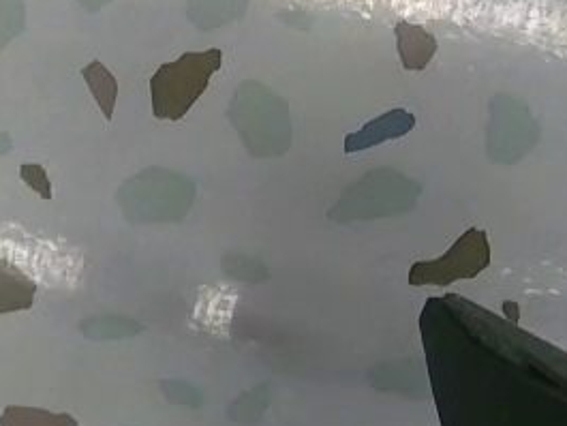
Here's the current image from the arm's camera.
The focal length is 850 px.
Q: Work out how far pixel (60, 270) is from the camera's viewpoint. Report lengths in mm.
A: 205 mm.
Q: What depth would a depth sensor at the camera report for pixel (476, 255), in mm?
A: 194 mm.
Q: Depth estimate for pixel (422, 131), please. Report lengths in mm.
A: 191 mm.
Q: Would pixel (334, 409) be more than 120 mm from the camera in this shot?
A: Yep.
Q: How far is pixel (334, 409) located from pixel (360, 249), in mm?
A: 39 mm.
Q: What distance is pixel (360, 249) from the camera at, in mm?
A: 196 mm.
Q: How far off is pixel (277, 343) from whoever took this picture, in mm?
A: 202 mm.
